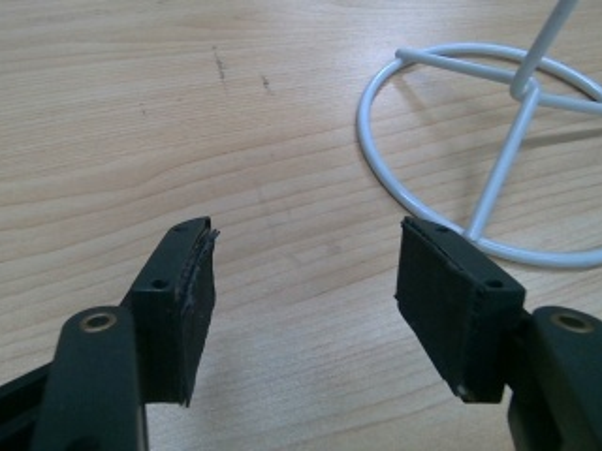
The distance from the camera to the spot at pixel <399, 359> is 14cm.
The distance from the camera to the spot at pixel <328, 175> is 18cm.
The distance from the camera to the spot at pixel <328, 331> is 14cm.
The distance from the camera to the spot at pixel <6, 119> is 18cm.
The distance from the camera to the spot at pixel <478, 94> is 22cm.
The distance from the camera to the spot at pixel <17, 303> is 14cm.
